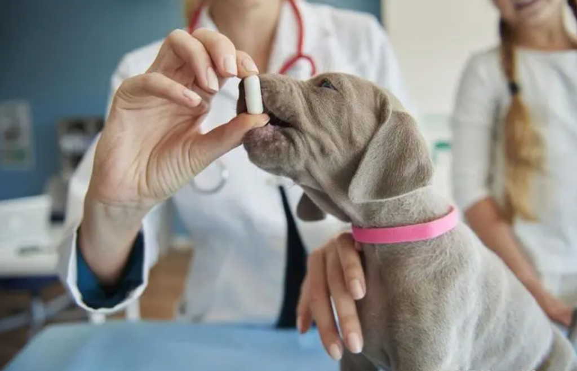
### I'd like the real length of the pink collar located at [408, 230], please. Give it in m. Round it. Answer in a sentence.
The real-world length of the pink collar located at [408, 230] comes to approximately 0.08 meters.

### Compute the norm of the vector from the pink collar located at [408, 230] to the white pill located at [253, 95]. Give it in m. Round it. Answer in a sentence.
The white pill located at [253, 95] lies at a distance from the pink collar located at [408, 230] of about 0.16 meters.

